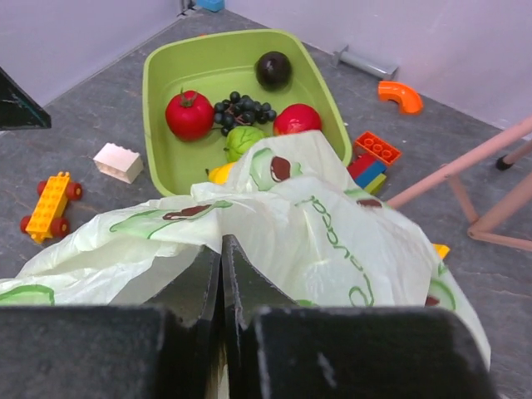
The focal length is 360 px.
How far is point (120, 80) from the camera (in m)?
0.714
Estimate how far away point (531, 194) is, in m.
0.372
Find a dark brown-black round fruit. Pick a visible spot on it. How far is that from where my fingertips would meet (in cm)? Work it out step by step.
Where the fingertips would meet: pixel (222, 242), depth ≈ 14.9 cm
Dark brown-black round fruit: pixel (274, 70), depth ≈ 62.1 cm
Ahead = object depth - fingertip depth = 62.1 - 14.9 = 47.2 cm
Right of the fingertips ≈ 8.7 cm
Down from the fingertips ≈ -24.4 cm
Total distance = √(ahead² + right² + down²) = √(47.2² + 8.7² + (-24.4)²) = 53.8 cm
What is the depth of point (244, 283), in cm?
9.2
